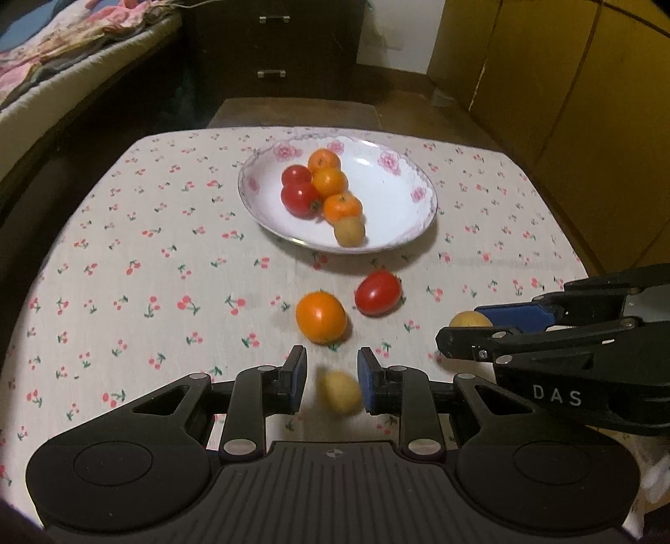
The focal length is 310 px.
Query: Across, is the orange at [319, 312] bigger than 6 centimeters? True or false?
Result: False
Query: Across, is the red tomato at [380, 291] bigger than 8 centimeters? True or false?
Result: False
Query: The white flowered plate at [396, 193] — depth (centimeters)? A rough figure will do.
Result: The white flowered plate at [396, 193] sits about 32 centimeters away.
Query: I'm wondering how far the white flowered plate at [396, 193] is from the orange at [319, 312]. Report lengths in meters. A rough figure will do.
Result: ~0.18 meters
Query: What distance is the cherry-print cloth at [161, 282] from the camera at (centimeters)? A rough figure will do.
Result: 23 centimeters.
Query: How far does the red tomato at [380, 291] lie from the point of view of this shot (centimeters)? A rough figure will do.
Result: About 22 centimeters from the camera.
